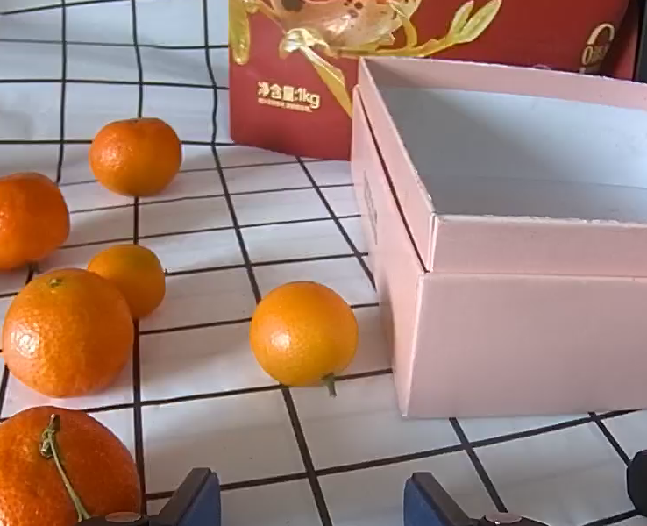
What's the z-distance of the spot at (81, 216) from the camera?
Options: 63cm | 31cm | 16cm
31cm
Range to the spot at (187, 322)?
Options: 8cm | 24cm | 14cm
24cm
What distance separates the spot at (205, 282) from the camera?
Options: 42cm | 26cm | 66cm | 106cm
26cm
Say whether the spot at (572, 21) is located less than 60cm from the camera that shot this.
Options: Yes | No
Yes
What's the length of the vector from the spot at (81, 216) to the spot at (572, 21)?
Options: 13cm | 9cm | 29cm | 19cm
29cm
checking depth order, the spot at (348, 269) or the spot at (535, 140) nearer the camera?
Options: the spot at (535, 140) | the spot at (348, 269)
the spot at (348, 269)
